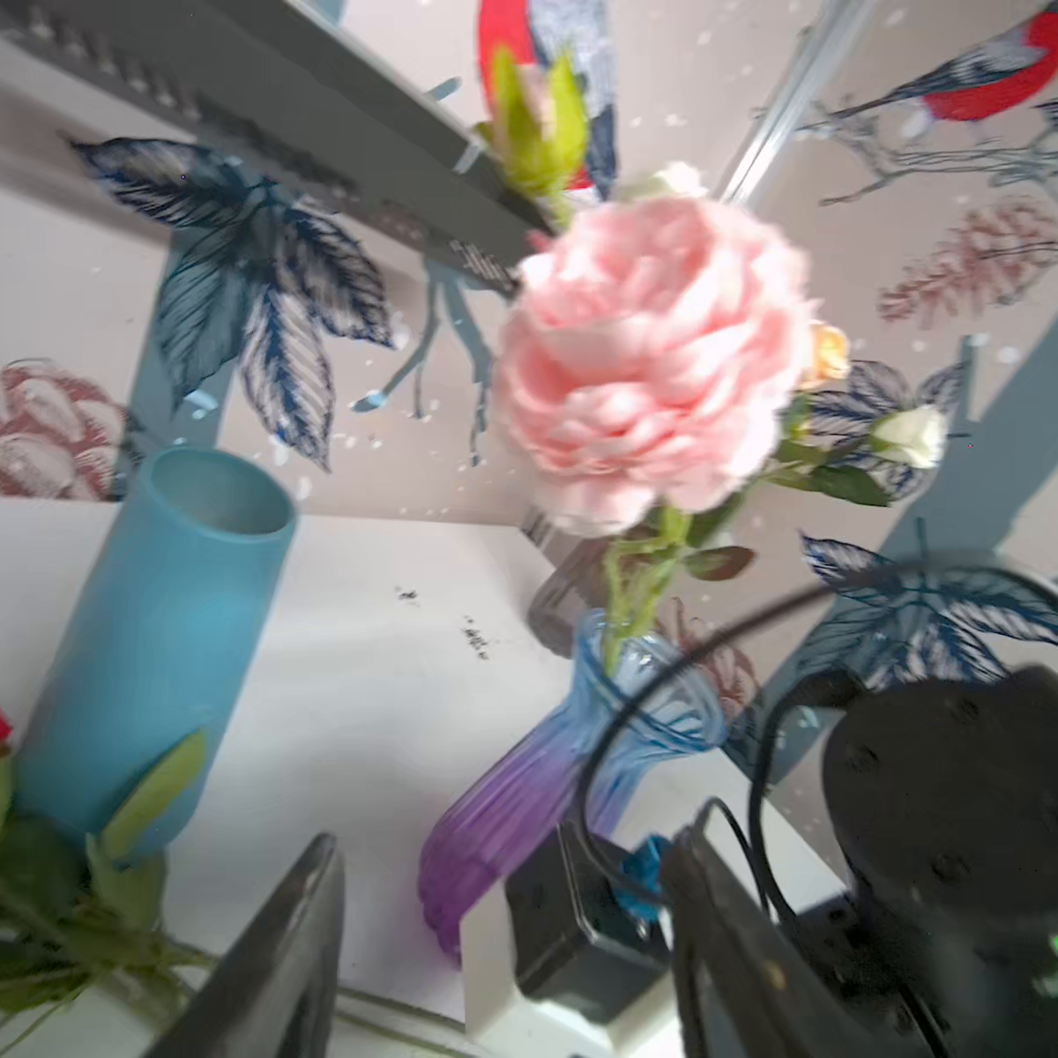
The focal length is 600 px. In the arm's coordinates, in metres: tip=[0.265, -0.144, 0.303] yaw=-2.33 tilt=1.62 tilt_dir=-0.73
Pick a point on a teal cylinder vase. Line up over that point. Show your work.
Teal cylinder vase: pixel (175, 604)
Going straight down, the gripper lands: below the picture
Error right in the picture ≈ -0.100 m
Error up in the picture ≈ 0.162 m
Picture right, in the arm's axes = (cos(yaw), sin(yaw)) = (cos(-2.33), sin(-2.33)) = (-0.688, -0.725)
Picture up, in the arm's axes = (-sin(yaw), cos(yaw)) = (0.725, -0.688)
Move = error right × picture right + error up × picture up = -0.100 × (-0.688, -0.725) + 0.162 × (0.725, -0.688) = (0.186, -0.039) m
New position = tip + move = (0.265, -0.144) + (0.186, -0.039) = (0.451, -0.183) m
Length of the move = √(0.186² + (-0.039)²) = 0.190 m
Already lined up (within 0.02 m)? 0.190 ≥ 0.02, so no
